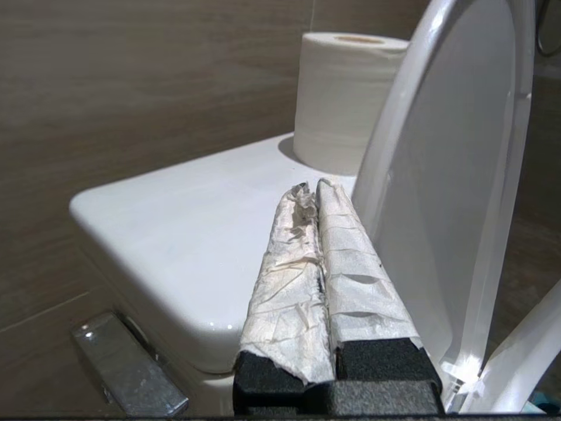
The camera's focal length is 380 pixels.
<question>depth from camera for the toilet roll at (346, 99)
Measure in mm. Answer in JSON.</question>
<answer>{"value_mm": 295}</answer>
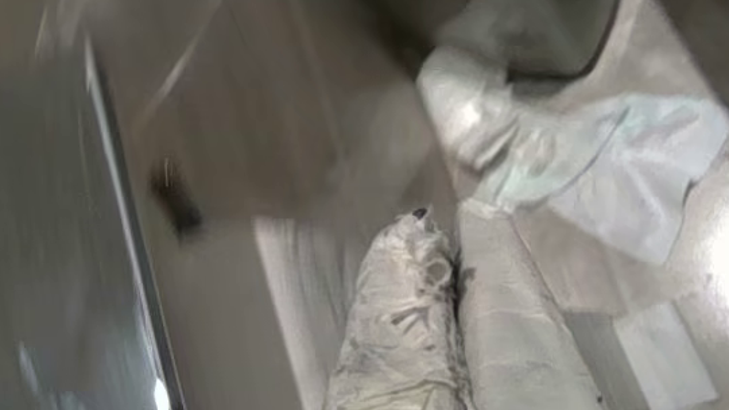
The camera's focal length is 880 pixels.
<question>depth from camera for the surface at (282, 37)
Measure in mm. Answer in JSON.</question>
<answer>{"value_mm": 690}</answer>
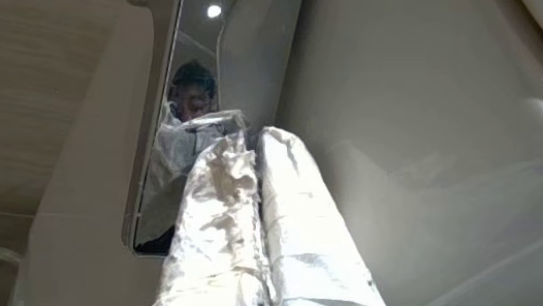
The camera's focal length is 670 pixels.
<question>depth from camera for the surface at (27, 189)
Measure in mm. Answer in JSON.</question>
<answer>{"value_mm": 494}</answer>
